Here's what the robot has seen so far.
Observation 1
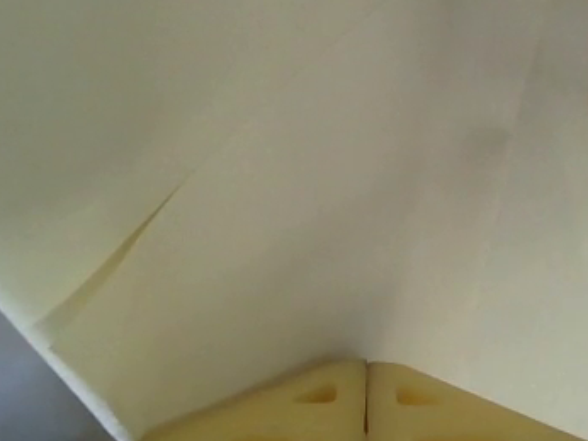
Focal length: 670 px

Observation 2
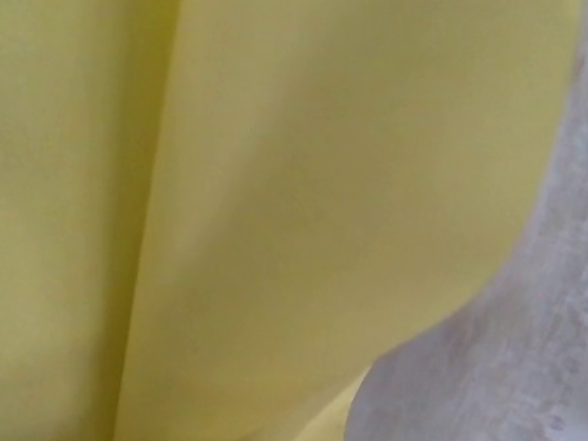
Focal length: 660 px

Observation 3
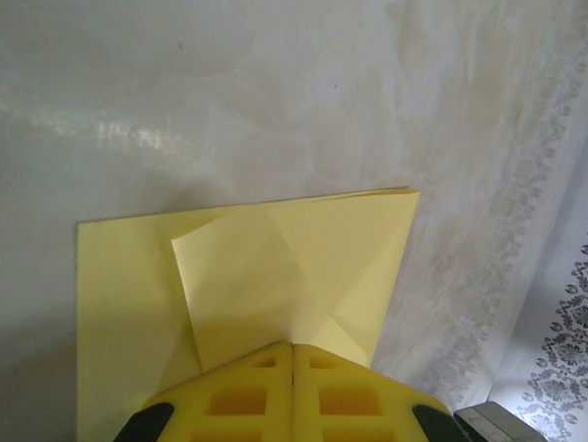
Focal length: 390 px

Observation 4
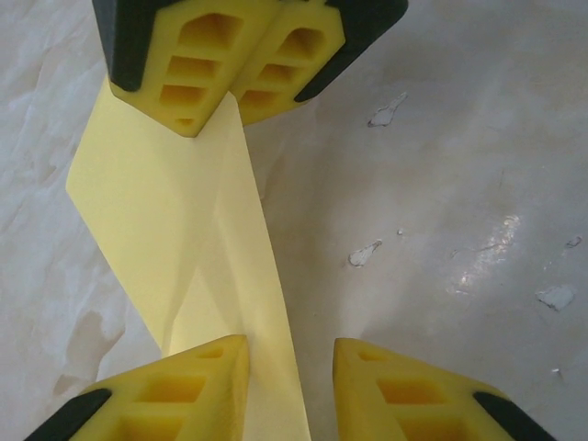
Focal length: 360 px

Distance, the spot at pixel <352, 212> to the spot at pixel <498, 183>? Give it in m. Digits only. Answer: 0.046
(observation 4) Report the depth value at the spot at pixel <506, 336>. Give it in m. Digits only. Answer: 0.099
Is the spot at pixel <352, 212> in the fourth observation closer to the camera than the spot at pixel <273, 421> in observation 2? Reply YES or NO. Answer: NO.
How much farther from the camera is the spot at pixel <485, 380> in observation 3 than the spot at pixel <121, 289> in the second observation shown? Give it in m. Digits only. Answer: 0.401
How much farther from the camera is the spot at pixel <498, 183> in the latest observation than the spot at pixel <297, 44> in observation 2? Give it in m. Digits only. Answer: 0.031
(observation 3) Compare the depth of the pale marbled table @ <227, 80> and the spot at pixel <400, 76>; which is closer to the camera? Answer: pale marbled table @ <227, 80>
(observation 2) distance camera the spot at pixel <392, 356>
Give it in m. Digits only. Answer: 0.136
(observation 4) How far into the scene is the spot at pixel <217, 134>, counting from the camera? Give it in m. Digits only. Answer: 0.098
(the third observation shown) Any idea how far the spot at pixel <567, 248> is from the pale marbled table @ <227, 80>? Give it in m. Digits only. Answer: 0.629
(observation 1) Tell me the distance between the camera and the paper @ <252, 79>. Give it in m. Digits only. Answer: 0.076
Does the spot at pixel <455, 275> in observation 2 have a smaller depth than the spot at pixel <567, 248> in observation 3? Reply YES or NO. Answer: YES.
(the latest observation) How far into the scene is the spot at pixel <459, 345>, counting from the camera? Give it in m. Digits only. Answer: 0.103
